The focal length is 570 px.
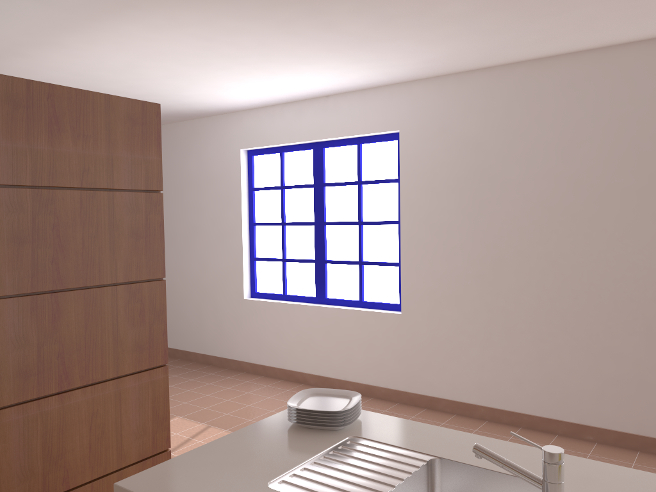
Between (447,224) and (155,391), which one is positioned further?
(447,224)

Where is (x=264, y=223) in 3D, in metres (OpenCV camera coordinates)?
(-0.60, -0.21, 5.40)

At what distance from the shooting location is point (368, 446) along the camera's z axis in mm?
1669

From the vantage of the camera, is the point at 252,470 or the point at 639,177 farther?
the point at 639,177

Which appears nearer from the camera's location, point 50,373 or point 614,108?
point 50,373

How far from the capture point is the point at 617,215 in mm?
3526

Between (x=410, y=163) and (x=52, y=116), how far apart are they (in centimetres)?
275

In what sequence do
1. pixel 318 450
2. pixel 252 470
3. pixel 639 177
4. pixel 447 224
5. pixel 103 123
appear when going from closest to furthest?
pixel 252 470 < pixel 318 450 < pixel 103 123 < pixel 639 177 < pixel 447 224

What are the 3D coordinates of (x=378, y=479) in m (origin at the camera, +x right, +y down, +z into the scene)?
(0.13, 0.60, 1.45)

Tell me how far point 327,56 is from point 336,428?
256cm

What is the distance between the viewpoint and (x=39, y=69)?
381 cm

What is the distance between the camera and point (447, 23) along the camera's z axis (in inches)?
120

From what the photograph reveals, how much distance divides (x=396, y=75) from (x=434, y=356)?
2.11m

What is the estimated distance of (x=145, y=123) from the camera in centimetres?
252

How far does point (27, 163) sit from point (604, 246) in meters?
3.23

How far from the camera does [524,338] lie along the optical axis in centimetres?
390

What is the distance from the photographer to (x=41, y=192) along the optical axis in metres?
2.16

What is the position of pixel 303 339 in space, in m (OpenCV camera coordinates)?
(-0.22, 0.83, 5.06)

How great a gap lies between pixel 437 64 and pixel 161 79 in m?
1.97

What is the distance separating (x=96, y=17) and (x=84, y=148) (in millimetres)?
971

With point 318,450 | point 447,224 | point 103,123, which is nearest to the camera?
point 318,450

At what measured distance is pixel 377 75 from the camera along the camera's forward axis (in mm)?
4132

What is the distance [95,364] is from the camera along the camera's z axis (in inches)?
92.3
